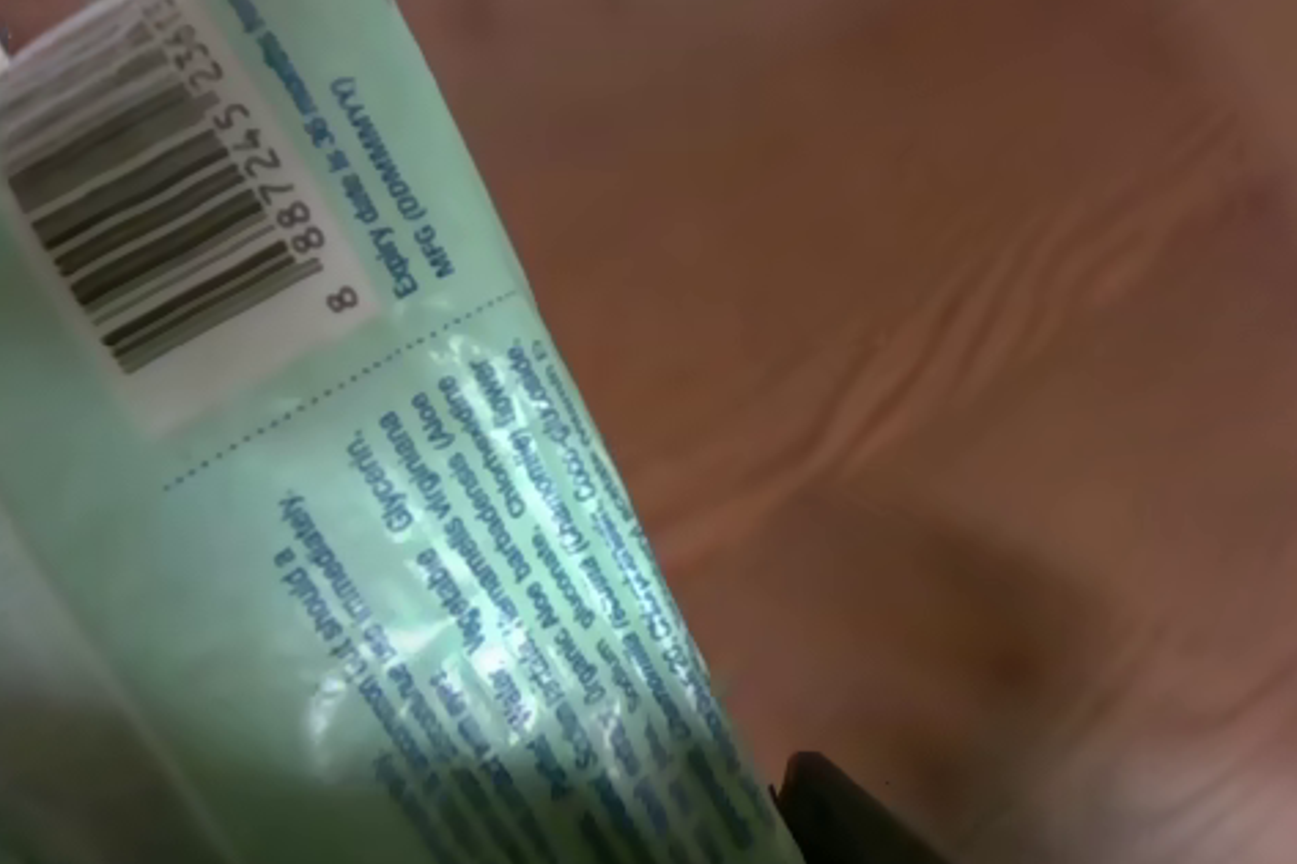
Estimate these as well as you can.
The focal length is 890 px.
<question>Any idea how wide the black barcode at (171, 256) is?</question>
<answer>1.4 cm</answer>
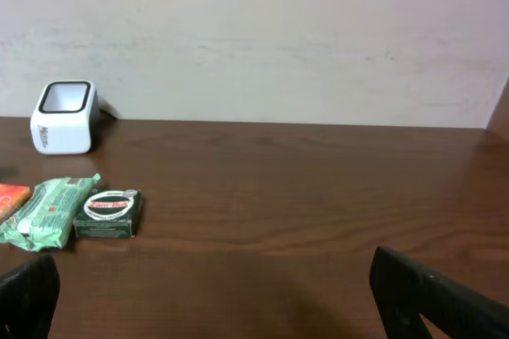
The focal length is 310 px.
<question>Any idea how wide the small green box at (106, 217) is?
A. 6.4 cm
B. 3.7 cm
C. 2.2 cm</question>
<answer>A</answer>
